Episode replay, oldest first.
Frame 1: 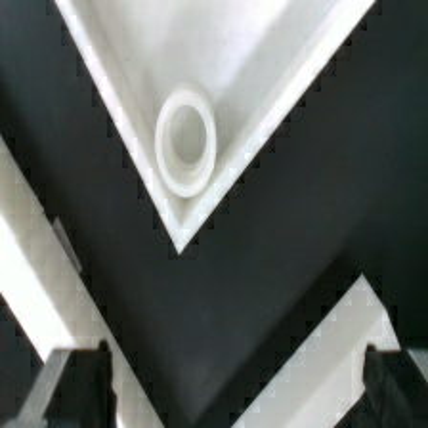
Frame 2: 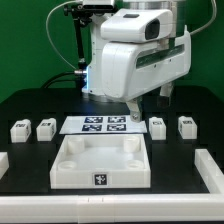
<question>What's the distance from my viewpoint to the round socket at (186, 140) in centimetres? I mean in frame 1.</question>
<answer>~18.7 centimeters</answer>
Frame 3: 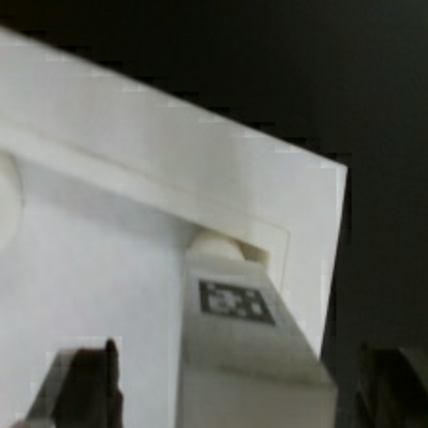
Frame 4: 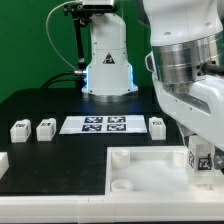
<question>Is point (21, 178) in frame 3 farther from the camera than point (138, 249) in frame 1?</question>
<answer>no</answer>
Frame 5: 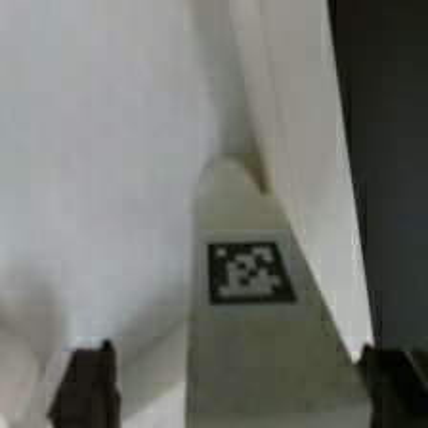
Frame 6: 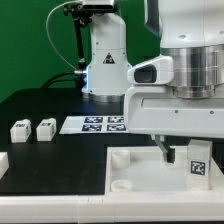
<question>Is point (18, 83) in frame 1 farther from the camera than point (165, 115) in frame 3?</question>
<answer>yes</answer>
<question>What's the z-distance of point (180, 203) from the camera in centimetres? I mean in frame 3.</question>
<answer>~12.5 centimeters</answer>
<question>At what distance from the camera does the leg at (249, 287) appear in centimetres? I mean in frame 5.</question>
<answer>~7.6 centimeters</answer>
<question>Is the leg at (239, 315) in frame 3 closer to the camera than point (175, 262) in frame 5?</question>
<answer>yes</answer>
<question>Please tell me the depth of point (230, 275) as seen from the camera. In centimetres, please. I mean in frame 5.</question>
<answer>~8.0 centimeters</answer>
